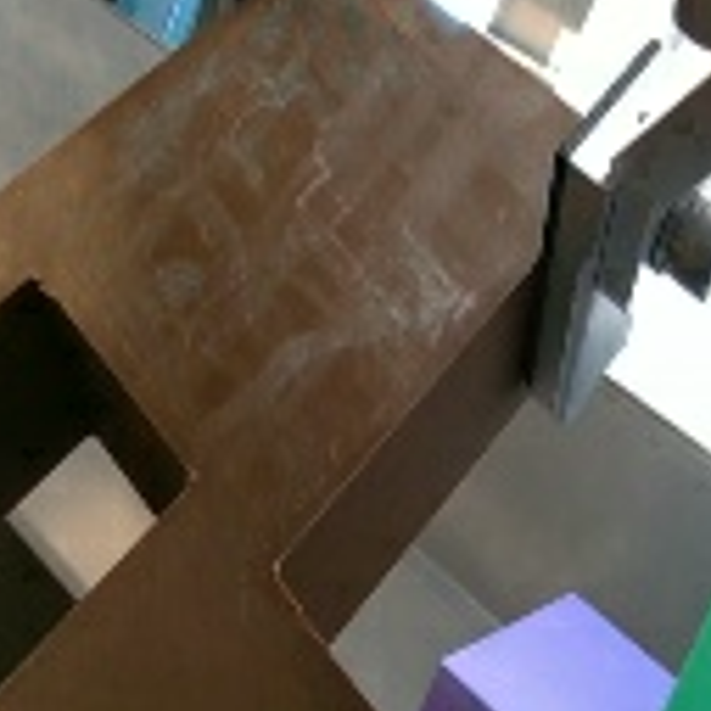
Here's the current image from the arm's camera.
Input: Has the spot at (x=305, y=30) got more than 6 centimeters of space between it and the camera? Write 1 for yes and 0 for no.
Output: 1
